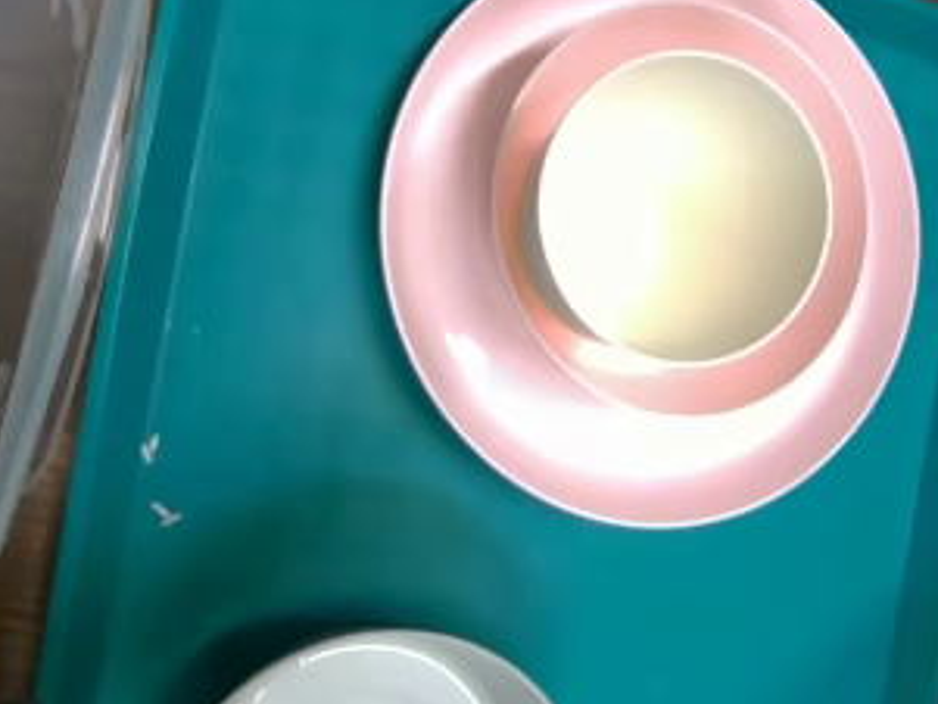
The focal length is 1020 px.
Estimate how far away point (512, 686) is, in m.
0.310
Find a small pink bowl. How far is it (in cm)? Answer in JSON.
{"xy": [674, 26], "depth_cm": 28.8}
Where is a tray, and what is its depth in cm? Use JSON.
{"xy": [727, 643], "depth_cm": 35.9}
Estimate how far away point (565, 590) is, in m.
0.339
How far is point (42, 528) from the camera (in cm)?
29.0
